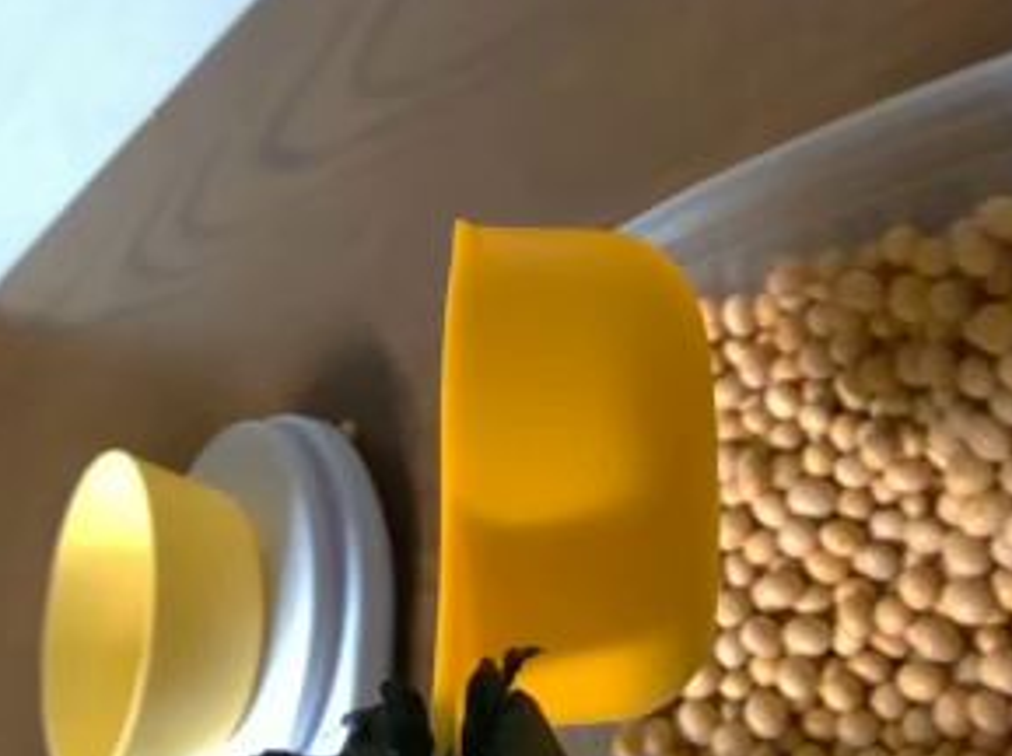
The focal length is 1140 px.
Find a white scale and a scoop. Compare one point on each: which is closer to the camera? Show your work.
White scale: at (281, 463), depth ≈ 40.1 cm
Scoop: at (579, 390), depth ≈ 12.4 cm
Depths: 12.4 < 40.1
Closer to the camera: scoop
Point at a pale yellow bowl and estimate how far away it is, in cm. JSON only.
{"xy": [152, 656], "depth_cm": 35.3}
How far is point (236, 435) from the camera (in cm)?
43.9
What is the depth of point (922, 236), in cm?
18.3
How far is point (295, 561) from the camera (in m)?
0.382
